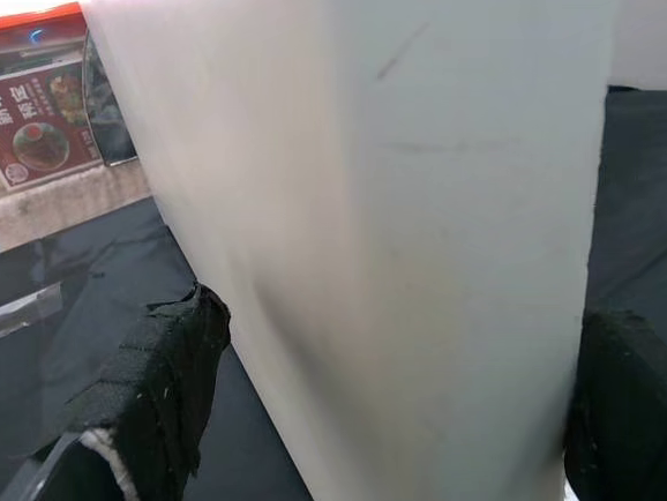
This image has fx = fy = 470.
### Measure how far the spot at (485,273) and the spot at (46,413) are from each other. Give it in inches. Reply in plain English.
The straight-line distance between the spot at (485,273) and the spot at (46,413) is 11.7 inches.

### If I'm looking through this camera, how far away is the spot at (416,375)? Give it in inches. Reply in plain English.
The camera sees the spot at (416,375) at a depth of 2.5 inches.

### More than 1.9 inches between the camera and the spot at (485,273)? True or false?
true

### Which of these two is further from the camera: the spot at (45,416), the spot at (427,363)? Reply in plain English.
Depth comparison of the spot at (45,416) and the spot at (427,363): the farther is the spot at (45,416).

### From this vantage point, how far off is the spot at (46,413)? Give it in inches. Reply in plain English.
The spot at (46,413) appears at a camera distance of 10.7 inches.

